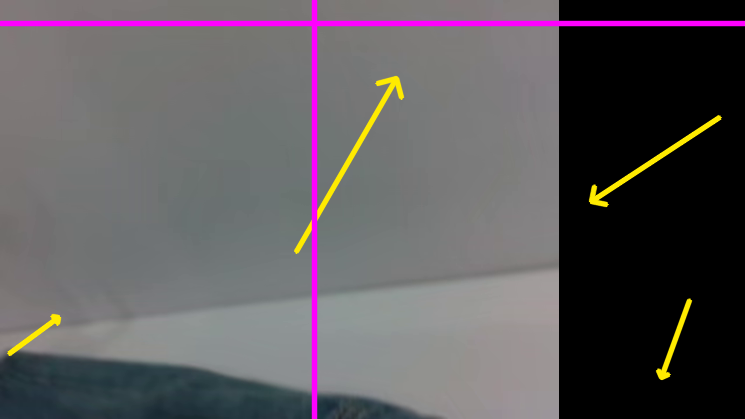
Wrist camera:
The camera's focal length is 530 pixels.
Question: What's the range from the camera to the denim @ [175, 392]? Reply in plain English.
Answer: The depth is 36.7 centimetres.

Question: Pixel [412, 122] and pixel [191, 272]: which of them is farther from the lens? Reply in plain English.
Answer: Pixel [191, 272], by depth.

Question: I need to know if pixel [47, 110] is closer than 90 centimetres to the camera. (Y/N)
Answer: Y.

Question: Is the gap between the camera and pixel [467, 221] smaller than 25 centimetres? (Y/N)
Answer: N.

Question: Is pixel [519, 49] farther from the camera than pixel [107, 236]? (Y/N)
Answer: N.

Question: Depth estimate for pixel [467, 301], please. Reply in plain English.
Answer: About 34.5 centimetres.

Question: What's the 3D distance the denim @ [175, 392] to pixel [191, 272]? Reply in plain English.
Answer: About 11.2 centimetres.

